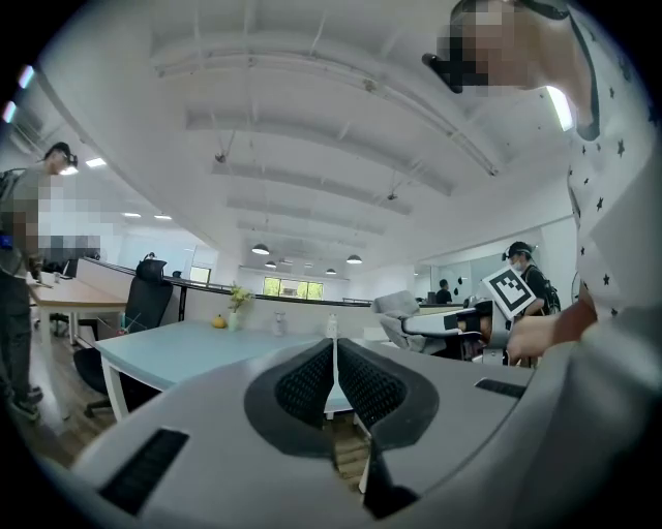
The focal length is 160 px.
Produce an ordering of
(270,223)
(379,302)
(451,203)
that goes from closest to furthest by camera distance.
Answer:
(379,302) < (451,203) < (270,223)

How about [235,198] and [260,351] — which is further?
[235,198]

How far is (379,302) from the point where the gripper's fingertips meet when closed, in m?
0.140

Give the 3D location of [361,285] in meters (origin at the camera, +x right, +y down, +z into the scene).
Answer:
(1.114, 0.855, 5.857)

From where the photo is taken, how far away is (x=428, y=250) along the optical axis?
3.864 metres

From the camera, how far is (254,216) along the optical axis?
4716mm

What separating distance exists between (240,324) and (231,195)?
14.559 ft

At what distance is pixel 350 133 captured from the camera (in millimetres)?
2155

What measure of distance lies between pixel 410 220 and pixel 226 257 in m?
6.261

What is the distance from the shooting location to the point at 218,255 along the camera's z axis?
14.490ft

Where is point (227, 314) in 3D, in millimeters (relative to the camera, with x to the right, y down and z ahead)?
(-762, 373, 977)

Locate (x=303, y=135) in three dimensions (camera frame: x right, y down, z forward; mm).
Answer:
(-467, -2085, 2108)

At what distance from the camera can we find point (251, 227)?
516.0 cm

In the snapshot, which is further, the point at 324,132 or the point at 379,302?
the point at 324,132

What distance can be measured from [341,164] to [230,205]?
3.449m

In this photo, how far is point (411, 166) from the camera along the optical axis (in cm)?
266.9

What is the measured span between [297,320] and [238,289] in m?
0.482

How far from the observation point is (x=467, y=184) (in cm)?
261.5

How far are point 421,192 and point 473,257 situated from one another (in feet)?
8.669

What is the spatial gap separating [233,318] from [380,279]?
5038mm

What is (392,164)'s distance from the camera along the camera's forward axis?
2561 mm

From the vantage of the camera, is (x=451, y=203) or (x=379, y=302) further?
(x=451, y=203)

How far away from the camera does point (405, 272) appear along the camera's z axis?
465.2 centimetres

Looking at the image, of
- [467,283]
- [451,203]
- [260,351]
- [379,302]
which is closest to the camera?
[379,302]

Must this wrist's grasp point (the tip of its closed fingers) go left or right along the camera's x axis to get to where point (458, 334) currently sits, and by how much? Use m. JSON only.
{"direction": "right", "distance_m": 0.151}

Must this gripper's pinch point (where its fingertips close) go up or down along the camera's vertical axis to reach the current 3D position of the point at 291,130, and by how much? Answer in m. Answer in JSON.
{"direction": "up", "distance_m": 2.223}

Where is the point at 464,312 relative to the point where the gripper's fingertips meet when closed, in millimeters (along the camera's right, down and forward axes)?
(158, 8, 46)
